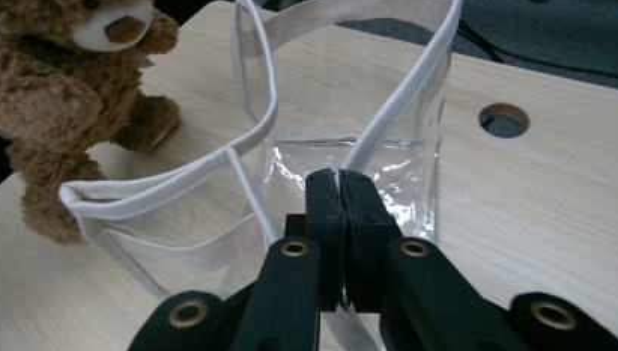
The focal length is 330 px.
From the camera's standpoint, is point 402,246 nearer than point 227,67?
Yes

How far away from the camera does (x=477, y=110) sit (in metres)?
0.367

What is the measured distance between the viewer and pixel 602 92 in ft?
1.141

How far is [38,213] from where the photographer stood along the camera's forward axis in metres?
0.302

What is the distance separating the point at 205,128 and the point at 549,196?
39.6 centimetres

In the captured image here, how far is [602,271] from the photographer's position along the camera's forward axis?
263 mm

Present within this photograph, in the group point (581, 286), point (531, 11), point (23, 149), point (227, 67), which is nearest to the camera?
point (581, 286)

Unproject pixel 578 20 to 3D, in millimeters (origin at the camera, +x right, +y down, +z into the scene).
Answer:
(1041, -600, 1260)

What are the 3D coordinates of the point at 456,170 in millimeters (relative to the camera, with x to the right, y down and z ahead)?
(151, -5, 334)

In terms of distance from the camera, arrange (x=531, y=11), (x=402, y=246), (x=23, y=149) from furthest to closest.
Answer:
(x=531, y=11), (x=23, y=149), (x=402, y=246)

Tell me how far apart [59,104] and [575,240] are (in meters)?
0.437

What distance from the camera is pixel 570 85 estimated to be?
361mm

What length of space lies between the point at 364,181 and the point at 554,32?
62.19 inches

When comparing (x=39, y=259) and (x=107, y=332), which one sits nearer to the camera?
(x=107, y=332)

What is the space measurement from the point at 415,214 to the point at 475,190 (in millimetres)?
64

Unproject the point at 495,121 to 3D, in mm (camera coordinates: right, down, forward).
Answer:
(207, -60, 361)

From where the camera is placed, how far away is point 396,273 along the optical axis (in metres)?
0.067

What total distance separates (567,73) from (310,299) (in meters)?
1.468

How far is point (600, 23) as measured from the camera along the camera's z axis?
122.9 centimetres

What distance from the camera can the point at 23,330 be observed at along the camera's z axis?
1.093 ft

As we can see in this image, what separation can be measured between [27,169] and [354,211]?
1.131ft

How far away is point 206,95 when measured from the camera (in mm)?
473
